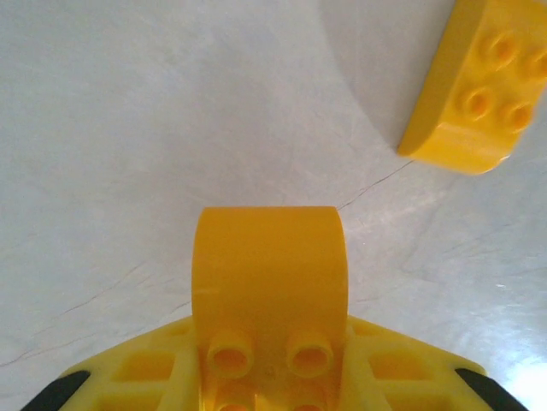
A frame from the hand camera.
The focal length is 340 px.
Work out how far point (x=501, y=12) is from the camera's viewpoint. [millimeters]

101 millimeters or so.

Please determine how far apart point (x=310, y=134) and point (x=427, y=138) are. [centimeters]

Close to 4 centimeters.

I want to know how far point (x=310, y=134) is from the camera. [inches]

It's 5 inches away.

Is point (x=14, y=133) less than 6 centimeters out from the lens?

no

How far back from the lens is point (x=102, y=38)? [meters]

The camera is 0.11 meters from point (x=102, y=38).

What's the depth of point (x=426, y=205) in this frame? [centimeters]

Roughly 14 centimeters from the viewpoint.

